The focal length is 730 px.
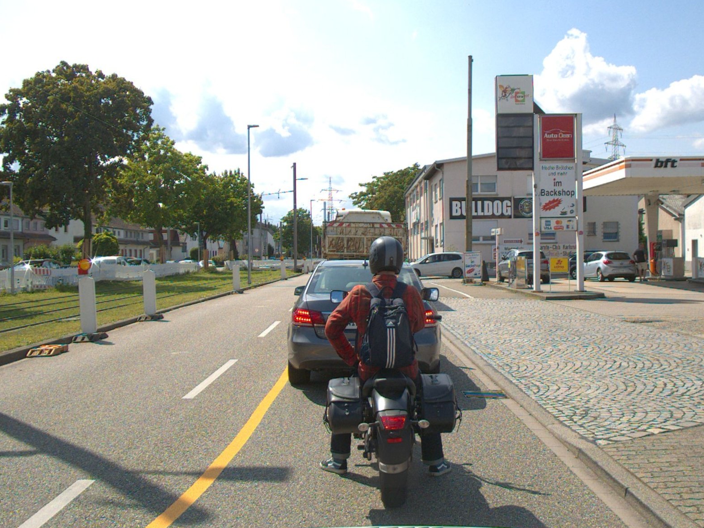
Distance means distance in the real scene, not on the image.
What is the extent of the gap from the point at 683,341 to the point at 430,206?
48019mm

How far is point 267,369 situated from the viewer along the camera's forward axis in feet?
33.2

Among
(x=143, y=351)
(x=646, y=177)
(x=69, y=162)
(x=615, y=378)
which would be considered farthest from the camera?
(x=69, y=162)

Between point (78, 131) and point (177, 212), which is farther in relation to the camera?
point (177, 212)

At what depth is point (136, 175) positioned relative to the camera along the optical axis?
5606 cm

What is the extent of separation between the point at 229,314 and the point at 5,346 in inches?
279

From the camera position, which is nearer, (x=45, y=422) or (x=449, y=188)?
(x=45, y=422)

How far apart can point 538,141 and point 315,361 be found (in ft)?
63.9

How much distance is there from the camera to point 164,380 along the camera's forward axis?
928cm

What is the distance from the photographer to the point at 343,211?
28091 millimetres

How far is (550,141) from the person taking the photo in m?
25.4

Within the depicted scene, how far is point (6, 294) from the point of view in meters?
30.2

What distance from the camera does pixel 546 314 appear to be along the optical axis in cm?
1737

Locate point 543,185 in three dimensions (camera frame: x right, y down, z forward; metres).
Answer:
(6.78, -2.64, 25.45)

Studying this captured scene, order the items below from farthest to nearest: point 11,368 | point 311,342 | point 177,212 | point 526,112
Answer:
point 177,212, point 526,112, point 11,368, point 311,342

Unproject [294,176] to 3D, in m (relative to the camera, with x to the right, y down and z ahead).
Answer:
(-5.47, -8.06, 70.02)

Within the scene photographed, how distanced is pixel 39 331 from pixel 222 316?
4.58 meters

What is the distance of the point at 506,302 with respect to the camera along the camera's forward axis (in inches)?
859

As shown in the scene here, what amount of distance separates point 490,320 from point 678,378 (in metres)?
8.22

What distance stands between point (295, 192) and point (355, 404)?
218 ft

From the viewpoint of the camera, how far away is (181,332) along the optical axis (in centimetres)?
1535

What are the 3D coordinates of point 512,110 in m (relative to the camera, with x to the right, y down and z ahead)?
(5.64, -5.13, 25.25)

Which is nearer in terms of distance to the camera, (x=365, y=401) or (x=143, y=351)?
(x=365, y=401)
